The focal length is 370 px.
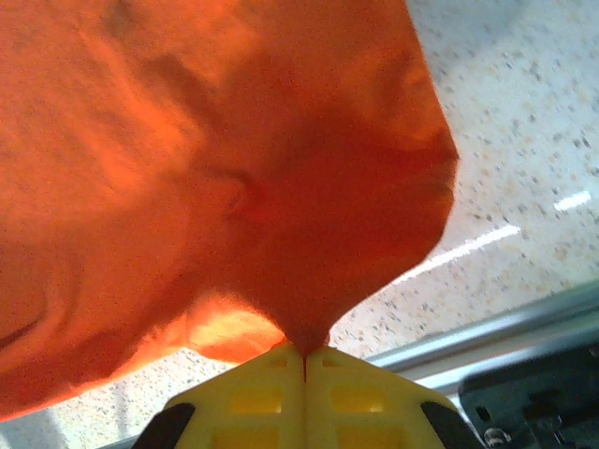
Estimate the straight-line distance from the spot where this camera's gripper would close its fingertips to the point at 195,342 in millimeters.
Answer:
170

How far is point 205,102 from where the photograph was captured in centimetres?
21.8

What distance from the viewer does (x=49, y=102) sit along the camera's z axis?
257mm

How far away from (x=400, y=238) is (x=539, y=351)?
10.6cm

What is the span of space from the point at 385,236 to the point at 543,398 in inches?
5.31

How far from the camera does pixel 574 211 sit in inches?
6.95

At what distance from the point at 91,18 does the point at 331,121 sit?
16.7 centimetres

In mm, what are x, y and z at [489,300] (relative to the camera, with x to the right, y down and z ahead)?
(105, 40, 202)

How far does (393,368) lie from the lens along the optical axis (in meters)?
0.232

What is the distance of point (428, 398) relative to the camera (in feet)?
0.210

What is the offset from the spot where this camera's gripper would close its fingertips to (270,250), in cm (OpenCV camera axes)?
(-1.8, -2.2, 11.7)

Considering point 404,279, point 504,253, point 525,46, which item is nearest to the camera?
point 525,46

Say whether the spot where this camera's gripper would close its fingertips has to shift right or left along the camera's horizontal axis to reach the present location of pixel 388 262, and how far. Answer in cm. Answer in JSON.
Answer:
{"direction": "right", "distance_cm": 4.2}

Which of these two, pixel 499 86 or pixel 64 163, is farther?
pixel 64 163

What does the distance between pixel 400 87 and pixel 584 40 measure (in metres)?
0.078

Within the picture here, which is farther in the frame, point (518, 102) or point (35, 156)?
point (35, 156)

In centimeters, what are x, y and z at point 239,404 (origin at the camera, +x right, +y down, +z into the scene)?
(-1.2, 3.5, 7.2)

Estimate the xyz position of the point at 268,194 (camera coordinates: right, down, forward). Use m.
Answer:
(-0.020, -0.020, 0.220)

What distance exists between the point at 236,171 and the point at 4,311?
27.4 cm

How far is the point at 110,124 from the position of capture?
0.803 feet

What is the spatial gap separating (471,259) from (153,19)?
0.746 ft

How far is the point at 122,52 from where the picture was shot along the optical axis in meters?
0.224

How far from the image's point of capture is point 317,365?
7.8 centimetres

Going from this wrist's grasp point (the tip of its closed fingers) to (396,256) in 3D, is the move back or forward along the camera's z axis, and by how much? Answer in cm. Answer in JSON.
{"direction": "forward", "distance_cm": 9.1}

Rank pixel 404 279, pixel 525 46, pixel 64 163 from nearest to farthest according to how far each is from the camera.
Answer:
pixel 525 46 < pixel 404 279 < pixel 64 163

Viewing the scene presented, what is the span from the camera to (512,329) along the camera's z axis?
0.204 m
